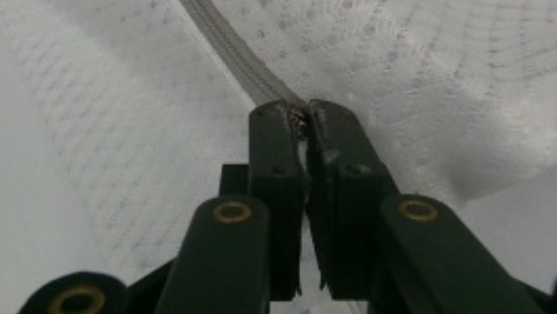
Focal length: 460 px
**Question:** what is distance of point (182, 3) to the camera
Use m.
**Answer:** 0.128 meters.

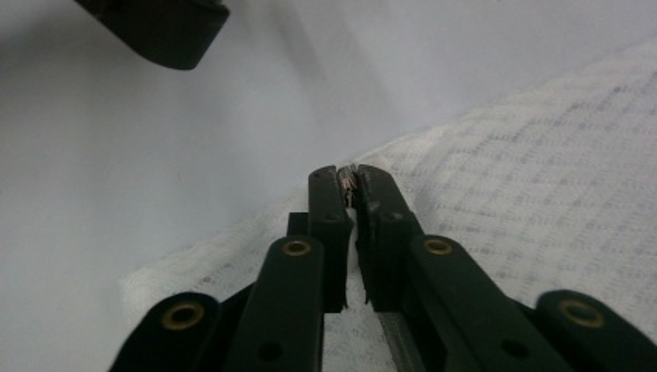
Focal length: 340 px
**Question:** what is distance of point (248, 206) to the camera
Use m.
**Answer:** 0.119 meters.

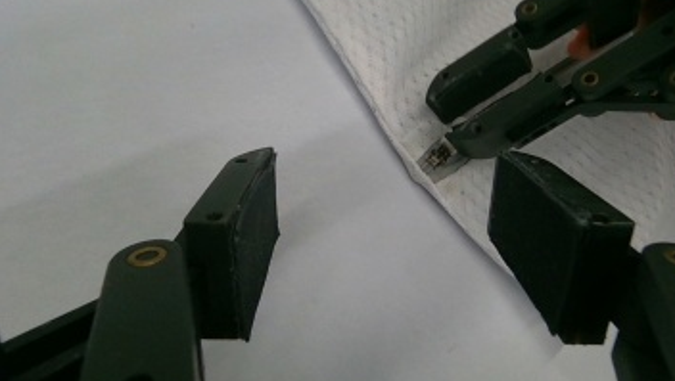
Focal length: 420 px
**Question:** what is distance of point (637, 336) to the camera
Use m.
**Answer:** 0.067 meters.

